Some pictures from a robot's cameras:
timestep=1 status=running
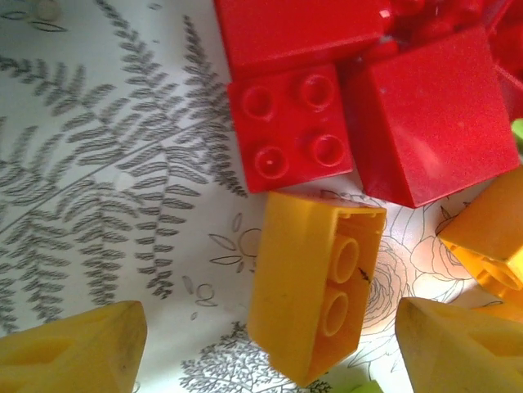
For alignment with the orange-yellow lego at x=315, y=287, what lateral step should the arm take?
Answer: 0.4 in to the right
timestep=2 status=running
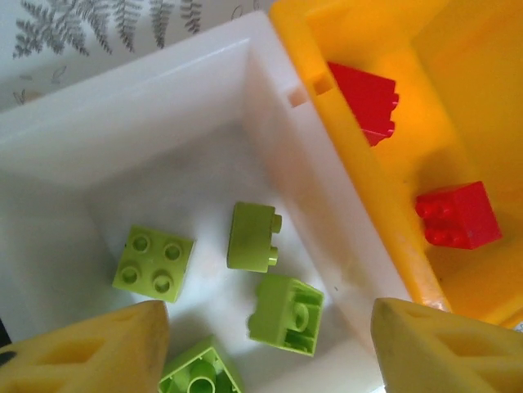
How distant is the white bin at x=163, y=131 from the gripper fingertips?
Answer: 3.8 in
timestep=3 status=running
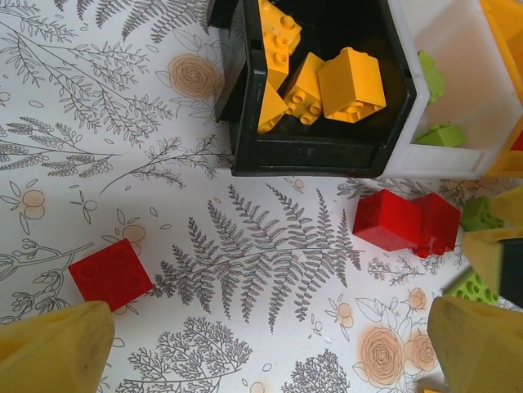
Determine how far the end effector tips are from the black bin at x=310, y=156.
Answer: 5.6 in
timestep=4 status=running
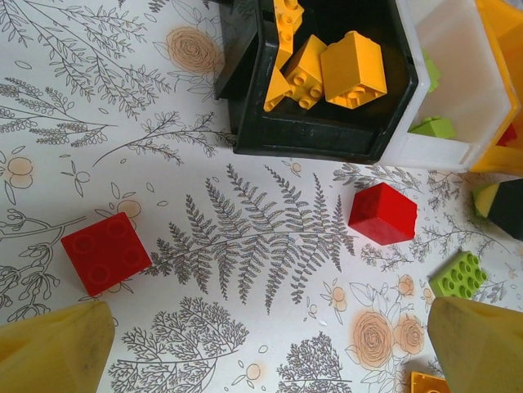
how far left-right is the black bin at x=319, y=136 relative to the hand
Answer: 1.4 in to the right
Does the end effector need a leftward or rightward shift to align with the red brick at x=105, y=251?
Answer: Left
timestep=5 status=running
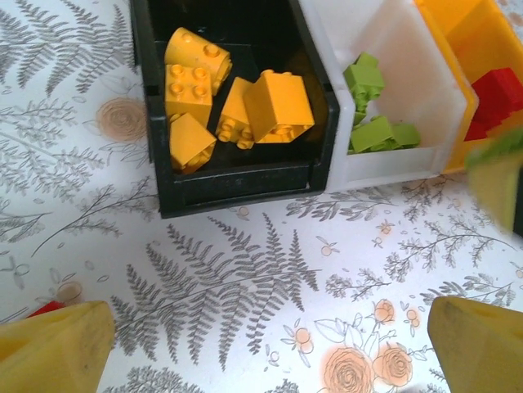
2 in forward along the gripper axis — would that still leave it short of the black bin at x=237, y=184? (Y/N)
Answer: Y
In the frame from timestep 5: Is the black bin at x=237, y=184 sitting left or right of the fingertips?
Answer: Left
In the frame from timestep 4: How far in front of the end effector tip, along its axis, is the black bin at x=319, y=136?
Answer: 5.6 in
